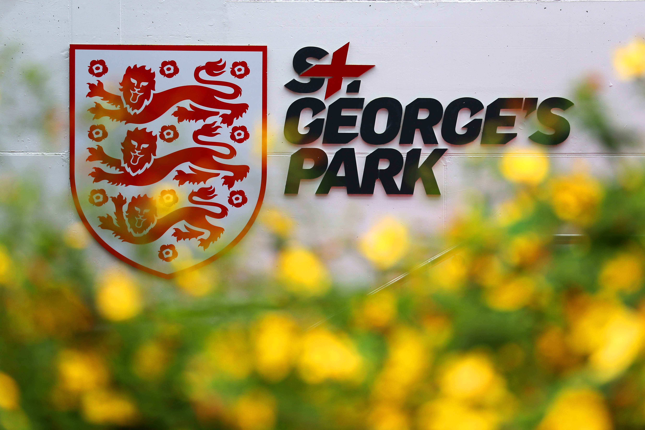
Query: what is distance between the red star shape at x=337, y=71 and the signage on wall at x=217, y=140
No need to be exact.
Result: 74 cm.
Query: Quick one: depth of the signage on wall at x=217, y=140? No need to be exact.
Result: 378 cm.
Query: what is distance of the red star shape to the camera
No need to be exact.
Result: 376 cm.
Query: So which is further, pixel x=360, y=186 or pixel x=389, y=260?
Result: Pixel x=360, y=186.
Query: Say how far pixel x=360, y=186 is from pixel x=389, y=260. No need to be exact.
Result: 206 cm.
Query: For this image, determine the depth of pixel x=439, y=139. No need to be exact.
Result: 380 cm.
